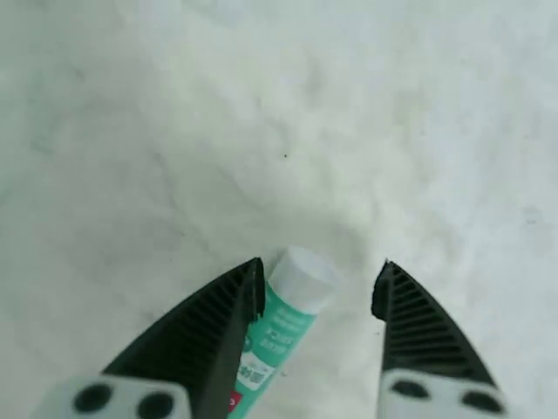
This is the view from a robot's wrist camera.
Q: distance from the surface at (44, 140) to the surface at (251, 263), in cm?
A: Approx. 8.4 cm
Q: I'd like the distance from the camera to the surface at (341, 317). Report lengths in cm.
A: Approx. 14.7 cm
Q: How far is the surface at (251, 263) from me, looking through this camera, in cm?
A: Approx. 12.9 cm
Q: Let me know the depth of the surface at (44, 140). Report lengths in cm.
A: Approx. 13.7 cm
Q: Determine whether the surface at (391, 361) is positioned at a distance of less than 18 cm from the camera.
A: Yes
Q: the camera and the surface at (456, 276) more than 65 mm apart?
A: Yes
